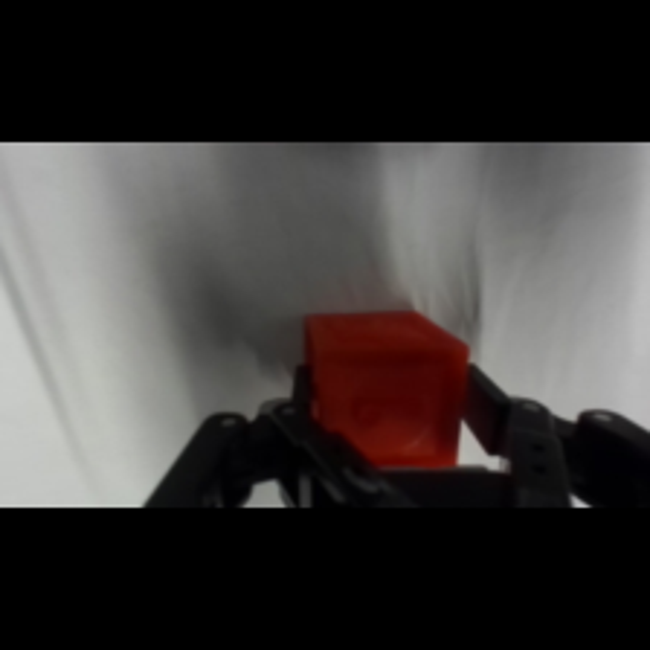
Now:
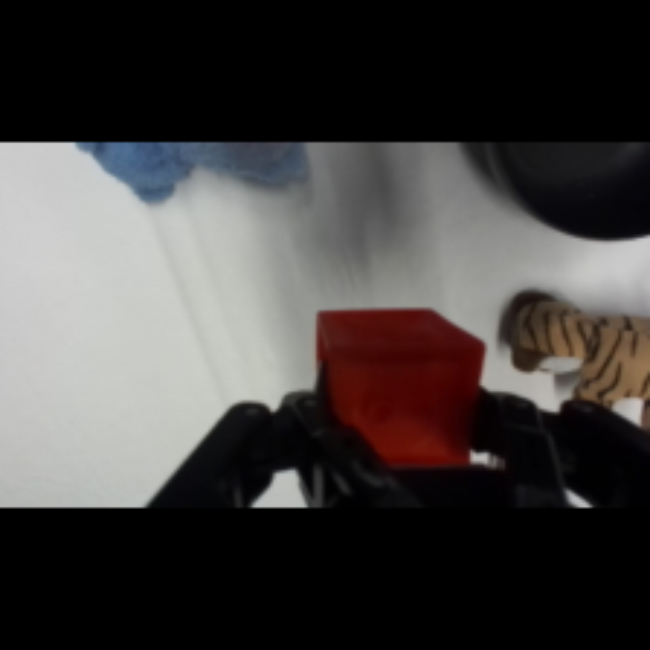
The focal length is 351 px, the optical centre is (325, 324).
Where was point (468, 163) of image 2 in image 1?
out of view
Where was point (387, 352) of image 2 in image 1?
moved
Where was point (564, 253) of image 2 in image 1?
out of view
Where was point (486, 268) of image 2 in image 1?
out of view
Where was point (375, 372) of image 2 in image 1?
moved
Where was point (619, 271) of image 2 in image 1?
out of view
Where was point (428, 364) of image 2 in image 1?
moved
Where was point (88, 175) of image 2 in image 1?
out of view
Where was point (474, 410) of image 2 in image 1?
on the gripper
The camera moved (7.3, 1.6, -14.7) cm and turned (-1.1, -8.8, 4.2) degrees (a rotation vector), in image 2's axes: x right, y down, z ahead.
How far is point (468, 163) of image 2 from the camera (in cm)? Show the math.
In image 1: out of view, so can't triangulate
Estimated depth: about 27.1 cm
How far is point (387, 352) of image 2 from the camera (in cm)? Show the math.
In image 1: it moved, so can't triangulate
Estimated depth: about 12.3 cm
